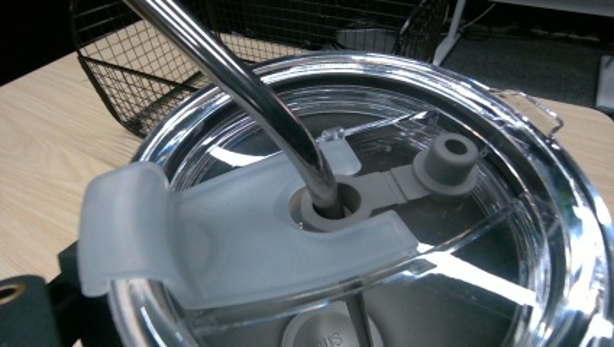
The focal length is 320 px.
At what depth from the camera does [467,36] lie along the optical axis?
5.981 ft

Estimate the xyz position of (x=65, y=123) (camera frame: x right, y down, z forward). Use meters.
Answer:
(-0.319, -0.066, 0.414)

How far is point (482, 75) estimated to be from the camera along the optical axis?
155.3 cm

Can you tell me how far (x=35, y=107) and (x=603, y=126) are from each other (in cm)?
72.6

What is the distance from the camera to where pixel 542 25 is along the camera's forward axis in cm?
180.0

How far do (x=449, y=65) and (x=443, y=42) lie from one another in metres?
0.171

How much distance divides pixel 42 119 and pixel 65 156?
0.106 metres

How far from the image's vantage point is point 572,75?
1.516 metres

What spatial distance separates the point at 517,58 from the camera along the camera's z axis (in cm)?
164.8

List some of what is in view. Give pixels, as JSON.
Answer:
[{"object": "metal straw", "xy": [246, 87]}]

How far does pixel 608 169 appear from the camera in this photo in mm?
311

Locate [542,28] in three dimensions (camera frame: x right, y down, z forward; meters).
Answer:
(1.365, -0.841, 1.808)

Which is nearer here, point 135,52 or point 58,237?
point 58,237

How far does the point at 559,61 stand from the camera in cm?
160.7

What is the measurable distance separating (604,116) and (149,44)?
0.681 m

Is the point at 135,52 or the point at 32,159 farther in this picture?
the point at 135,52

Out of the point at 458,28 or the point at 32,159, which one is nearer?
the point at 32,159

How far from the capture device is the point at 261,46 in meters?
0.530
